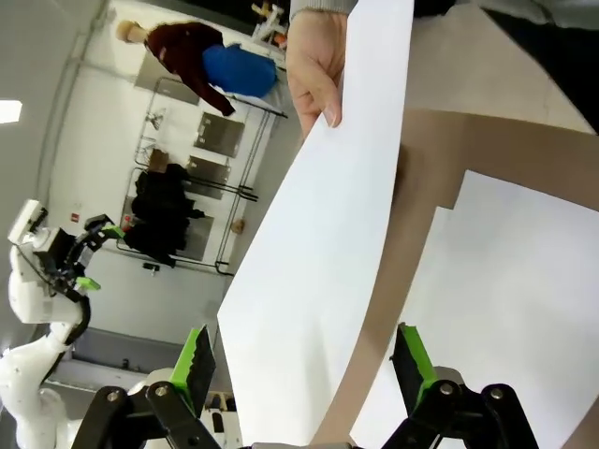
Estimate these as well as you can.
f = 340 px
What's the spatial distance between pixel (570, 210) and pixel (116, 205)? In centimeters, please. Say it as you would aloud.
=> four hundred twenty-four centimetres
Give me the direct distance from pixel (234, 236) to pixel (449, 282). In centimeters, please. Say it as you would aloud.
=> four hundred ten centimetres
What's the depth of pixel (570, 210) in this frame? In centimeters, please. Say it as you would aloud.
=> twenty centimetres
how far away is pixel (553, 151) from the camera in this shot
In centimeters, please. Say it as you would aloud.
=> twenty-two centimetres
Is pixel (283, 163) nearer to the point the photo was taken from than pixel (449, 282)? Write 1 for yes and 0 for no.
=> 0
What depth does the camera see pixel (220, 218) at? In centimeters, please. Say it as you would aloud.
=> four hundred thirteen centimetres
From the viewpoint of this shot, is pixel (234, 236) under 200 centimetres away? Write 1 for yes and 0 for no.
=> 0
